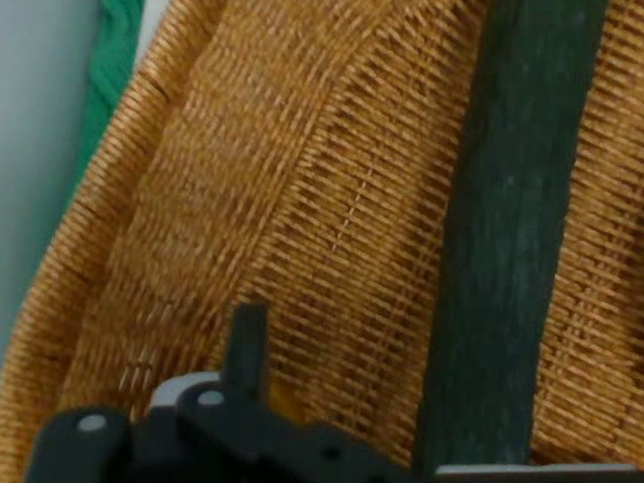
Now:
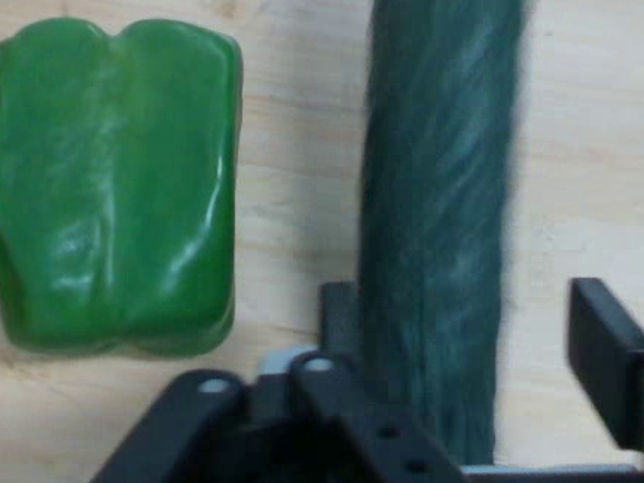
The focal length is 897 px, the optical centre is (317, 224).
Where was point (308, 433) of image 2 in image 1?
moved
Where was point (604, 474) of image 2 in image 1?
on the gripper
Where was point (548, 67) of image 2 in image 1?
out of view
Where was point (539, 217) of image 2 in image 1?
out of view
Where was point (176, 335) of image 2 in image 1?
out of view
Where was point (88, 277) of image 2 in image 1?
out of view
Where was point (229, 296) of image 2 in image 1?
out of view
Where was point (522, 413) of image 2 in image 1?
out of view
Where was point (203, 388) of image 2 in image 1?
on the gripper
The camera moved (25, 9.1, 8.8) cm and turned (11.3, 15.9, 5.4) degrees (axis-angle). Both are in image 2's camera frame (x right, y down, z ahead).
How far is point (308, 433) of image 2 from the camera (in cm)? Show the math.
Same point in image 1: it moved, so can't triangulate
Depth by eye ≈ 13.9 cm
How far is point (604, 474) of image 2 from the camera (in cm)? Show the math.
Same point in image 1: it moves with the camera, so can't triangulate
Depth by eye ≈ 11.7 cm
